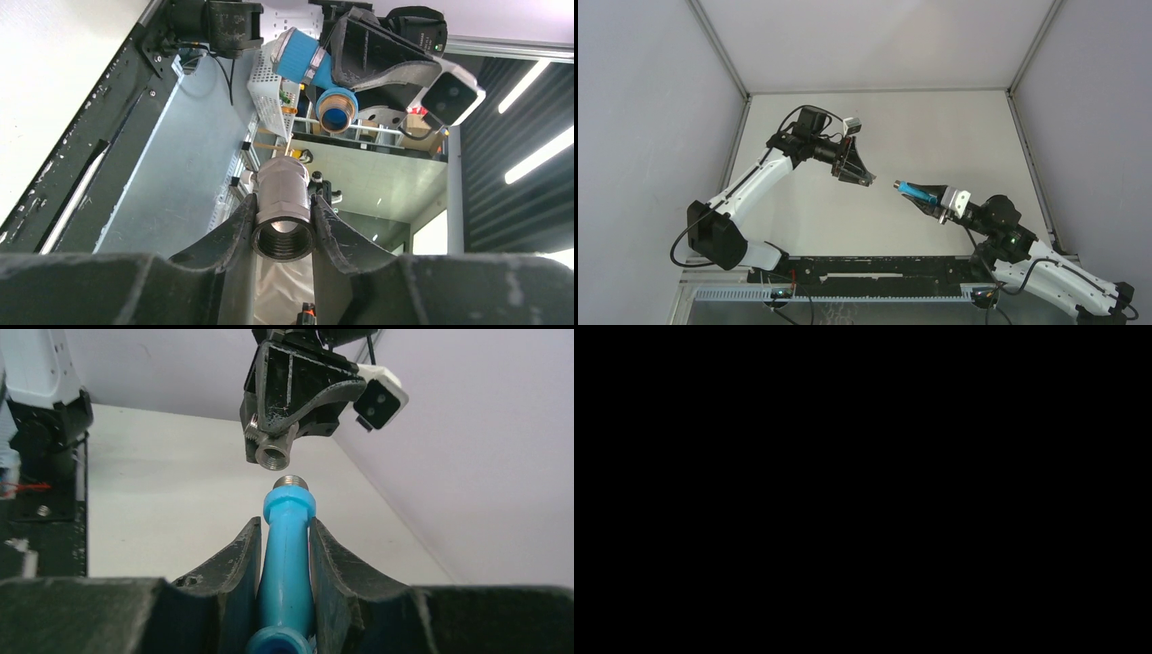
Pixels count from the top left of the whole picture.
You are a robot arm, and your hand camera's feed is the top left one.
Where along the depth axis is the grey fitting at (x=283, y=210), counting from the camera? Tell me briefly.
Somewhere near 4.4 in.

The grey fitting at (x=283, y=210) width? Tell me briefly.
0.8 in or so.

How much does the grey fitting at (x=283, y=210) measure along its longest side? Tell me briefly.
Approximately 1.9 in.

